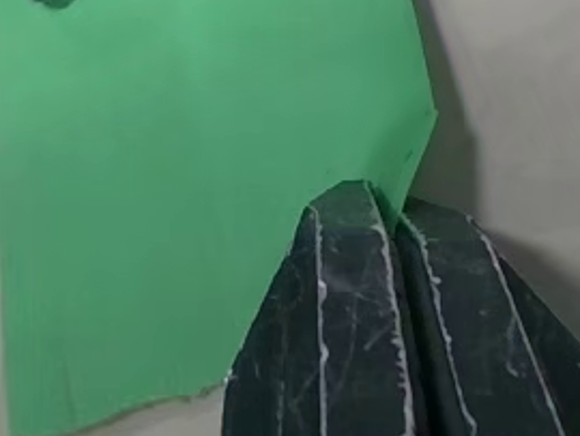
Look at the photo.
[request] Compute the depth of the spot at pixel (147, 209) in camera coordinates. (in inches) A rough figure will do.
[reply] Relative to the camera, the spot at pixel (147, 209) sits at a depth of 5 in.
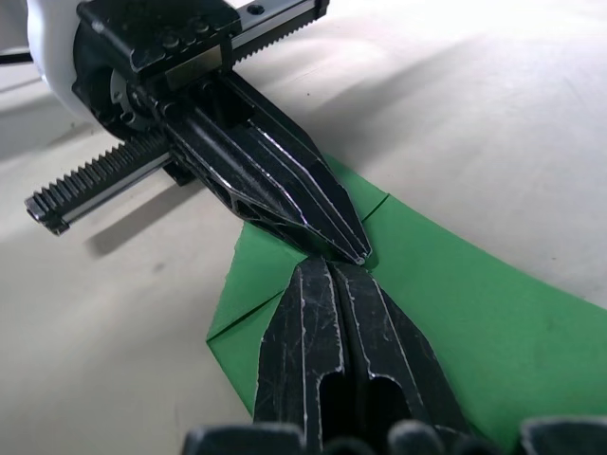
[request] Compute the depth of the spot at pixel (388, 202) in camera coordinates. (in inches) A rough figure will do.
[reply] Relative to the camera, the spot at pixel (388, 202) sits at a depth of 4 in.
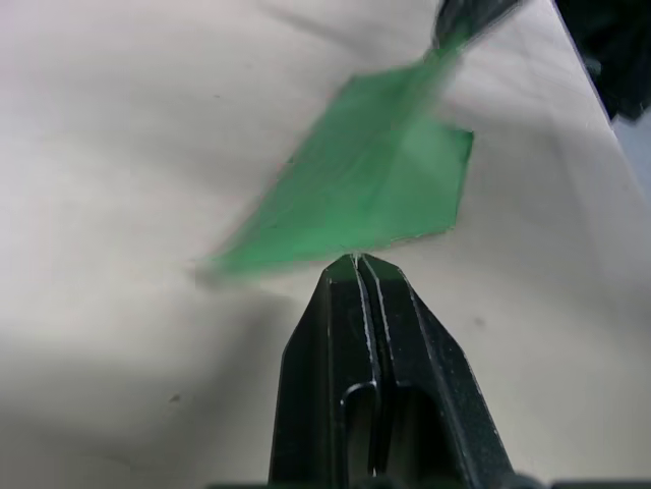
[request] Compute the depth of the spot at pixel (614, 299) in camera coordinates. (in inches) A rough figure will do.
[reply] Relative to the camera, the spot at pixel (614, 299) sits at a depth of 7 in.
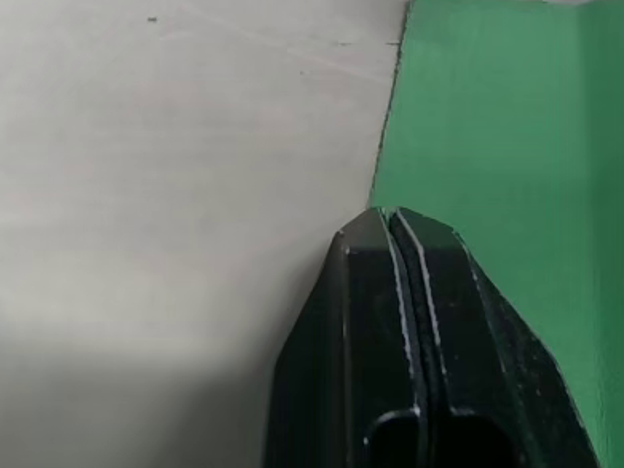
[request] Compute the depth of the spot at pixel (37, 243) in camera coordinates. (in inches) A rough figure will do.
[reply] Relative to the camera, the spot at pixel (37, 243) sits at a depth of 4 in.
